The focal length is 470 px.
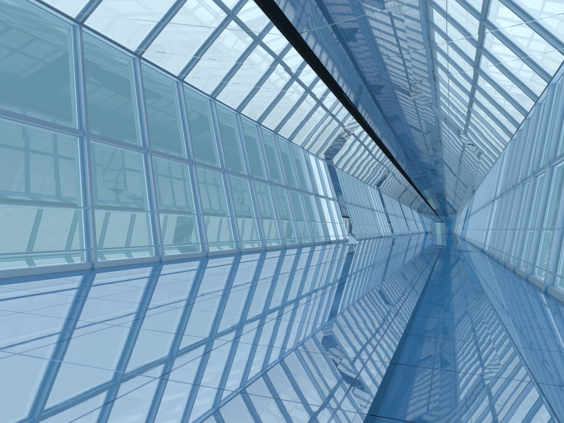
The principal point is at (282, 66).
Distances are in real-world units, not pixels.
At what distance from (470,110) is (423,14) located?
738cm

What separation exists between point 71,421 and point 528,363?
9.57ft

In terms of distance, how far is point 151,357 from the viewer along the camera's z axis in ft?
9.70

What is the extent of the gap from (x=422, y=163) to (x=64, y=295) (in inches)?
763

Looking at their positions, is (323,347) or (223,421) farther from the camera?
(323,347)

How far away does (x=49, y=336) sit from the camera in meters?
3.33

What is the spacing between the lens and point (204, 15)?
709cm

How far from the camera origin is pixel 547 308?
565 centimetres

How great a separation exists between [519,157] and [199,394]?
15117mm

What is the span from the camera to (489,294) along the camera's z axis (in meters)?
6.65

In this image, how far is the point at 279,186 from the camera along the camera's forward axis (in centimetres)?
1848

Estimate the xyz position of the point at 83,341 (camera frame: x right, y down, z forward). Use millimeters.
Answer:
(-1382, 1919, 3254)

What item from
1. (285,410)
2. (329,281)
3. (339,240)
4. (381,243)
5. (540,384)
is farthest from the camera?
(381,243)

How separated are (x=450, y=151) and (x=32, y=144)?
43.0 metres

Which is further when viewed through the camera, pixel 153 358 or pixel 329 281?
pixel 329 281

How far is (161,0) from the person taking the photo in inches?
271

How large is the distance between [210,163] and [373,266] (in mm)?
27625

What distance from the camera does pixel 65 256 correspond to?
1649 inches

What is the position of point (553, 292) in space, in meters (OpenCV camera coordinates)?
(3.95, 3.29, 6.77)

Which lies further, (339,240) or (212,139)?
(212,139)

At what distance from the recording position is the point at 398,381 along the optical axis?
2.71 m

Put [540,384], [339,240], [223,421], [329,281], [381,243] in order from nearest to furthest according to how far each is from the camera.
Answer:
[223,421] → [540,384] → [329,281] → [339,240] → [381,243]

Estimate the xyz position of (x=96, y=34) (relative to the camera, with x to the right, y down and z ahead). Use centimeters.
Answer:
(-394, -66, 987)
